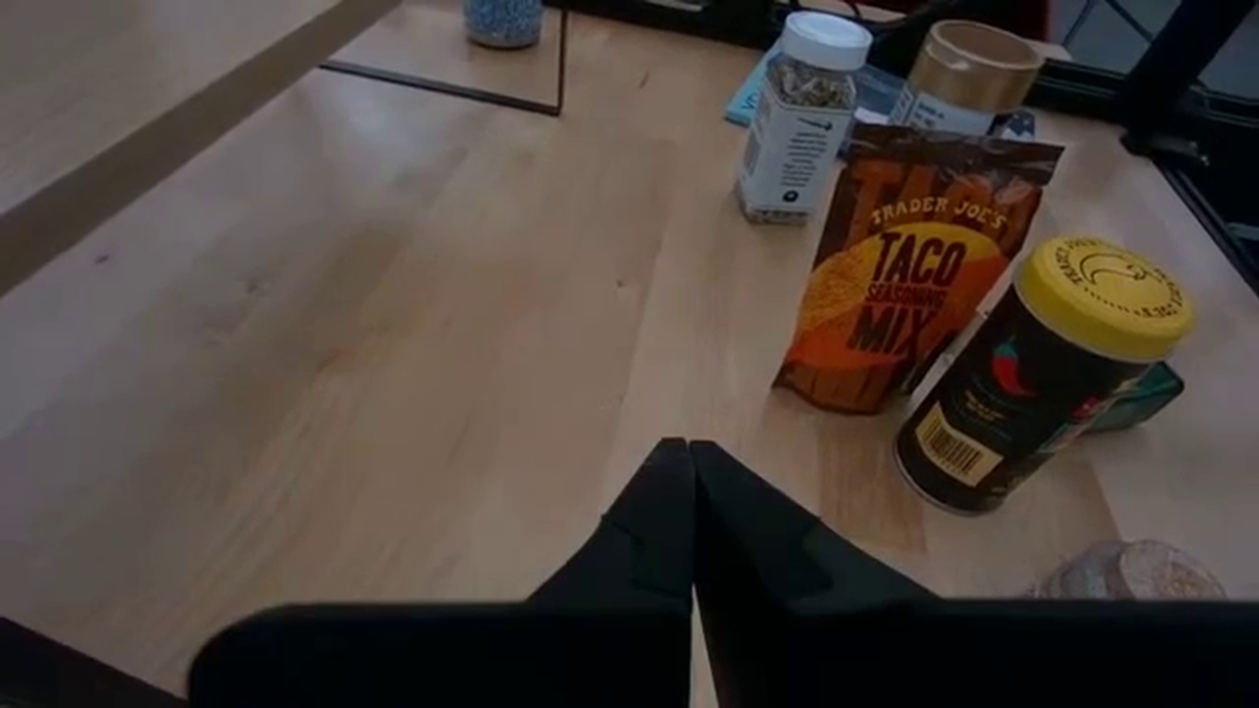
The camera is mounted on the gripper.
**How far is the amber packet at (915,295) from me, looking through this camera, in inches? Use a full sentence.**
The amber packet at (915,295) has a depth from the camera of 9.8 inches.

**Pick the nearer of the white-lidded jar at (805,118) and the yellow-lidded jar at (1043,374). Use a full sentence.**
Of the white-lidded jar at (805,118) and the yellow-lidded jar at (1043,374), the shallower in depth is the yellow-lidded jar.

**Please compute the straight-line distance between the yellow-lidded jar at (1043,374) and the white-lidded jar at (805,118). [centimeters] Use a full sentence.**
The distance from the yellow-lidded jar at (1043,374) to the white-lidded jar at (805,118) is 18.8 centimeters.

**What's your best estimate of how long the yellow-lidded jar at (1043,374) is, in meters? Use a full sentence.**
Along its longest axis, the yellow-lidded jar at (1043,374) measures 0.113 meters.

